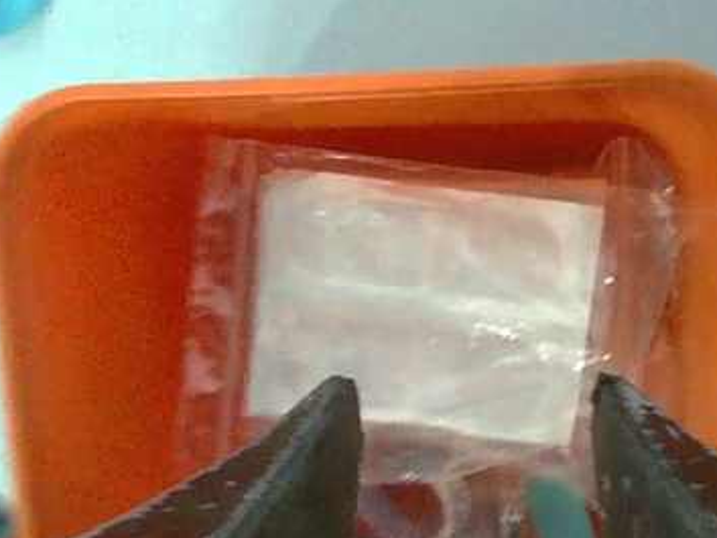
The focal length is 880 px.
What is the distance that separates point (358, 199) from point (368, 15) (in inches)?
3.41

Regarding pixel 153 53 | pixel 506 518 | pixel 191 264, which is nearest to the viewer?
pixel 191 264

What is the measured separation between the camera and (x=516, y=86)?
0.17 meters

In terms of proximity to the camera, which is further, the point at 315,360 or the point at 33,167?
the point at 315,360

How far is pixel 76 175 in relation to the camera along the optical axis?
0.663ft

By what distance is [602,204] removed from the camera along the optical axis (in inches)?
8.96

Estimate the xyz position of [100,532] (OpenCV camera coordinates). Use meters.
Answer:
(-0.024, 0.025, 0.086)

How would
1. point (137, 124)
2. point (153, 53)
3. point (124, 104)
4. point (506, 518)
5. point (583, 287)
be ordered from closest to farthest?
point (124, 104)
point (137, 124)
point (583, 287)
point (506, 518)
point (153, 53)

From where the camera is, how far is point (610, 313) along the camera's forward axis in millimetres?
230

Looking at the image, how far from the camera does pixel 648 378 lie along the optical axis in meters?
0.24

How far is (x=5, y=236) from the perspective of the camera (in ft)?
0.61

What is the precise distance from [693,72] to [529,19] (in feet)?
0.43

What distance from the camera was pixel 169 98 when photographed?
0.587 feet

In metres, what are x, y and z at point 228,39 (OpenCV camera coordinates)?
(-0.042, -0.077, 0.302)

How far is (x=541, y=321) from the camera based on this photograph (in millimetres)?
232

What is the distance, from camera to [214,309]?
24.2 centimetres

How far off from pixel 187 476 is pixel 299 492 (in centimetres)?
15.4

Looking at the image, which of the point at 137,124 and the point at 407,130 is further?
the point at 407,130

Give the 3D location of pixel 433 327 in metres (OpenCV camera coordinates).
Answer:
(0.021, 0.016, 0.236)

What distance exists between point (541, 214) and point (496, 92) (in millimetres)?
69

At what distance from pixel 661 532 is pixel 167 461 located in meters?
0.17

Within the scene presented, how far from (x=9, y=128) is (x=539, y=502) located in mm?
191

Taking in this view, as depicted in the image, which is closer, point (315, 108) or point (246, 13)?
point (315, 108)
